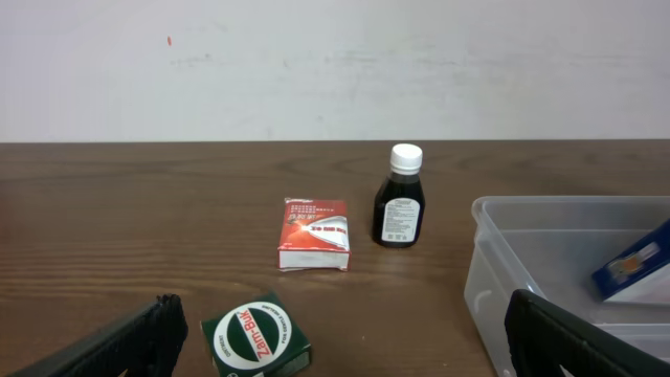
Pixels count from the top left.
Compute the distance along the gripper's forward axis from the finger tips to the green box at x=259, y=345. I need it in inches. 3.8 inches.
What is the lateral distance, with direction, from the gripper tips to the container at x=548, y=237? I need it in inches. 7.0 inches right.
Tell me the sideways offset of the small dark bottle relative to the end effector. I need it in inches. 2.4 inches right.
Figure out the distance from the fingertips to the white cap. I need it in inches. 9.9 inches.
What's the remaining forward stroke to the container at x=548, y=237? I need it in inches. 6.6 inches.
